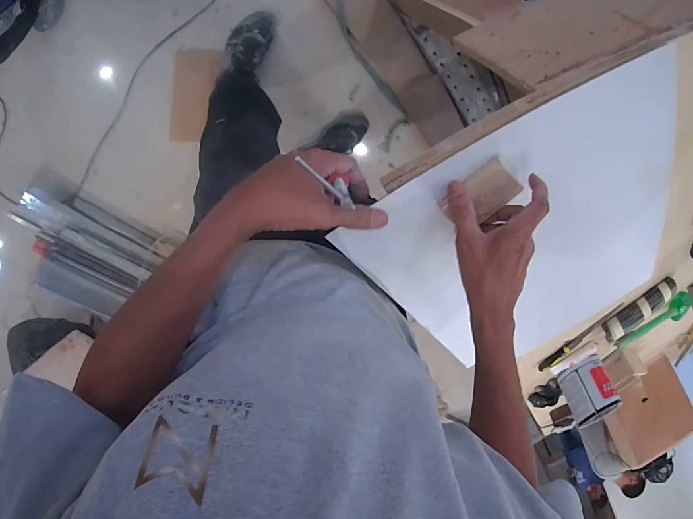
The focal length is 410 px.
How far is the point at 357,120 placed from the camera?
1246 mm

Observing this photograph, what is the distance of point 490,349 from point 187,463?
1.031ft

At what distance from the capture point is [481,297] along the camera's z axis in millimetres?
392

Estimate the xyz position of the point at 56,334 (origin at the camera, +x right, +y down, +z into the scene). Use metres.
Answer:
(-0.934, 0.204, 1.034)

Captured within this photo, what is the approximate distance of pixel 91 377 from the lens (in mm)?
277

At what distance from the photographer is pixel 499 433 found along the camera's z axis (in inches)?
15.08

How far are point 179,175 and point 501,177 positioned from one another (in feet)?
3.479

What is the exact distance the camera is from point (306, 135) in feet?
4.123

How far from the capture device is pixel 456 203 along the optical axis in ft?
1.369

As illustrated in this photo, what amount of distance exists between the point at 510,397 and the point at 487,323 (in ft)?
0.278

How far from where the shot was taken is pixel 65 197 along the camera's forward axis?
1.039 metres

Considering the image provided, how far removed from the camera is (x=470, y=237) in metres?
0.401

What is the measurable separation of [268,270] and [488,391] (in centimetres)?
27.6

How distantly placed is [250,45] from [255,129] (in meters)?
0.467

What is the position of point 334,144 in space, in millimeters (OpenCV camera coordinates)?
(-38, -354, 1201)

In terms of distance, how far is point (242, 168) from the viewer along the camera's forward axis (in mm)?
570

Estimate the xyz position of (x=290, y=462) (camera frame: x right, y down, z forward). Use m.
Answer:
(-0.029, 0.103, 0.187)
